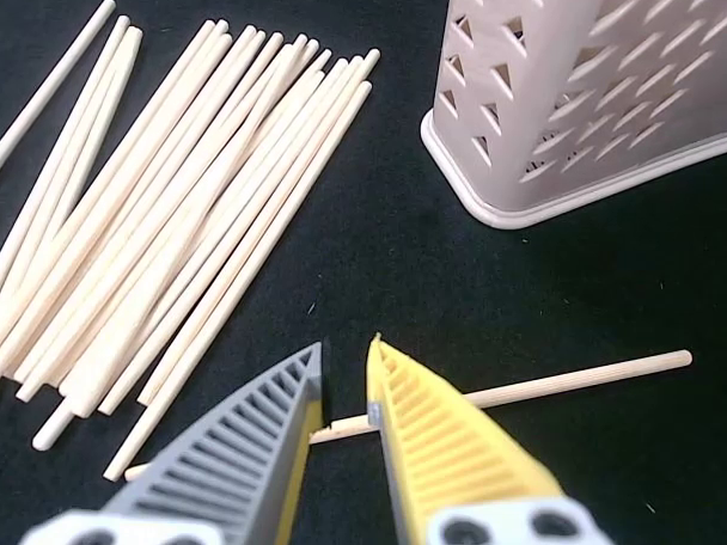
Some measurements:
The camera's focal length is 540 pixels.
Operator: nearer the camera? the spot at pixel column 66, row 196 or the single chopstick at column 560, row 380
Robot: The single chopstick at column 560, row 380
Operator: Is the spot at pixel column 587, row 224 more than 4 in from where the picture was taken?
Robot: Yes
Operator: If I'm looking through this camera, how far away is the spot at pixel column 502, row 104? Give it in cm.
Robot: 17.7 cm
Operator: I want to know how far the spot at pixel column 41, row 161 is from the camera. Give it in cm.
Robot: 23.0 cm
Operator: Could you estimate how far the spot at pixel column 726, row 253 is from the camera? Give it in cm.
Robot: 21.7 cm
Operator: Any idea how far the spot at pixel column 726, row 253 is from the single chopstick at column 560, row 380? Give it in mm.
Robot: 93 mm
